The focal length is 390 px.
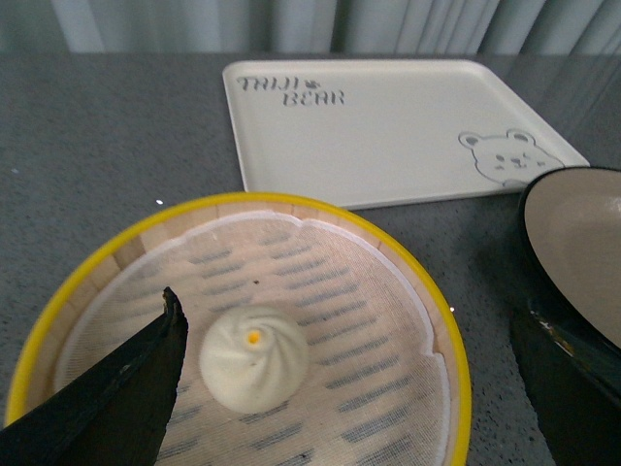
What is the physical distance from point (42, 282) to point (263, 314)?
6.86 inches

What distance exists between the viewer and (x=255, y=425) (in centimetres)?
20.0

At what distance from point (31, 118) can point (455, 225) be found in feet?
1.45

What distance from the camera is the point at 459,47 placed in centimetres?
60.5

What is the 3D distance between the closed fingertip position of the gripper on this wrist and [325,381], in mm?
132

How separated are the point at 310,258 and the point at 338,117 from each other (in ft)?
0.81

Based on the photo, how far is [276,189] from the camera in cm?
36.0

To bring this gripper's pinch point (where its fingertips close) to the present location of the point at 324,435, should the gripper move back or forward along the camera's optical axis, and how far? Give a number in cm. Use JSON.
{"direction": "forward", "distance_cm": 9.9}

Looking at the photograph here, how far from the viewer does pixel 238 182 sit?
1.180 feet

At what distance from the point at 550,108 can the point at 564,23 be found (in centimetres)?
20.9

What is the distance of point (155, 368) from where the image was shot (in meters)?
0.08

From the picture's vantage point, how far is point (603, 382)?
0.07 meters

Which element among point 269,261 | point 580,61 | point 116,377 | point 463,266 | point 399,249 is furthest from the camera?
point 580,61

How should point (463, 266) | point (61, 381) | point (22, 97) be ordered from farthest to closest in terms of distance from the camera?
point (22, 97) > point (463, 266) > point (61, 381)

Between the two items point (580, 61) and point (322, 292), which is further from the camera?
point (580, 61)

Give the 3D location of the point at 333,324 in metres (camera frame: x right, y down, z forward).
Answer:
(0.015, 0.054, 0.244)

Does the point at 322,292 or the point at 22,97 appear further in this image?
the point at 22,97

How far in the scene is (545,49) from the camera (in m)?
0.67

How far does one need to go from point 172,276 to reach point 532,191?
11.63 inches

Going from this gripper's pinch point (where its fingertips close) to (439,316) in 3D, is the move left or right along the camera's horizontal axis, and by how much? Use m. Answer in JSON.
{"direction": "right", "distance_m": 0.064}

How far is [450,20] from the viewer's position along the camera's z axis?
56.1 cm

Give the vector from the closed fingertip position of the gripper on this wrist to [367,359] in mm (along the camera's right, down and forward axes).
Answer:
(25, 51, 130)

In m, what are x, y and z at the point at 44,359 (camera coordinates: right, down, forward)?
(-0.124, 0.056, 0.179)

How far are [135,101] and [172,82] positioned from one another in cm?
6.0

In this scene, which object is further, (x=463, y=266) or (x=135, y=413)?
(x=463, y=266)

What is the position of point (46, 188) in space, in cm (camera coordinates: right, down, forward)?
(-22.8, -4.3, 33.2)

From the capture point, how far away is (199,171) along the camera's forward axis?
36.4 cm
